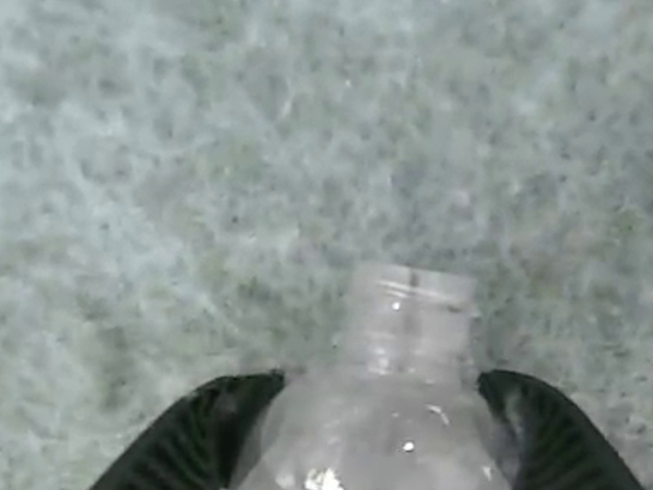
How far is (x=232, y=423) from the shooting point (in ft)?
0.367

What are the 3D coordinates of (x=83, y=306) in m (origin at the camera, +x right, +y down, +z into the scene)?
(-0.035, 0.009, 0.119)

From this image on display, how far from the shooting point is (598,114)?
0.105 m

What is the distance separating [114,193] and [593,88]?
0.068 meters

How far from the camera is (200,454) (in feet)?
0.339

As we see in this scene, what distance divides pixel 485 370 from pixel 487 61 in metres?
0.046

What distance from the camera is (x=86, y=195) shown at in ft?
0.374

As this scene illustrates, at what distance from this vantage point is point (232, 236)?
11.4 centimetres

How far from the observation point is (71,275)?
0.118m

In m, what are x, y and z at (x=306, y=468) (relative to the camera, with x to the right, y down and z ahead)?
(-0.003, 0.033, 0.116)

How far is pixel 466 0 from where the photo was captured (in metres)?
0.102

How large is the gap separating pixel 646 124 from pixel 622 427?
0.049m

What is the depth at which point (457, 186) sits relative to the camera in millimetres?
110

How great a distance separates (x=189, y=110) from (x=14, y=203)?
1.12 inches

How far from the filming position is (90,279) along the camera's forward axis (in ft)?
0.387

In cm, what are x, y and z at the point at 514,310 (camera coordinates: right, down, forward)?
(2.8, 1.0, 11.5)

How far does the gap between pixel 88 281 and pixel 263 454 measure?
36mm

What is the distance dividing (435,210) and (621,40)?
1.35 inches

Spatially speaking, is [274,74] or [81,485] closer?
[274,74]
